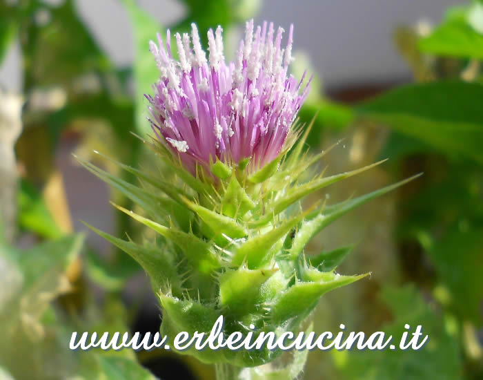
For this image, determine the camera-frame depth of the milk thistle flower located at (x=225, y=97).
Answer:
About 10.5 cm
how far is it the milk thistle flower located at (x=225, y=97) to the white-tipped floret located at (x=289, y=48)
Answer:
About 1.2 cm
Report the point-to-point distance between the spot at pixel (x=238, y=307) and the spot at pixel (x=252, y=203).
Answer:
About 1.5 cm
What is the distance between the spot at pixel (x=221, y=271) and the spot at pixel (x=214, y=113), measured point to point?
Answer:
About 2.2 cm
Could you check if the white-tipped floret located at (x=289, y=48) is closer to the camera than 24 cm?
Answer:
Yes
